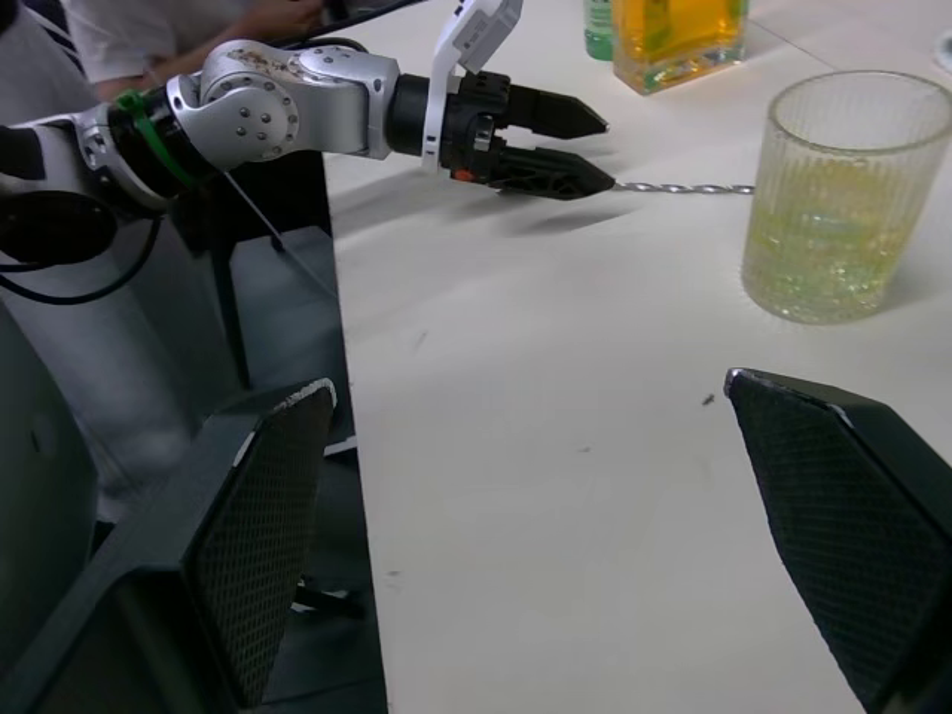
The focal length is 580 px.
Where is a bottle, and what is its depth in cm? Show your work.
Position in the image: (673, 43)
Edge pixels: (615, 46), (743, 46)
Size in pixels = 743 - 615 = 128 px
True size ≈ 10.2 cm
Distance = focal length · true size / size in pixels = 580 · 10.2 / 128 = 46.2 cm
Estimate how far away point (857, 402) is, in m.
0.076
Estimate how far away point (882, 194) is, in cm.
23.7
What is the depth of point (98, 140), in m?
0.341
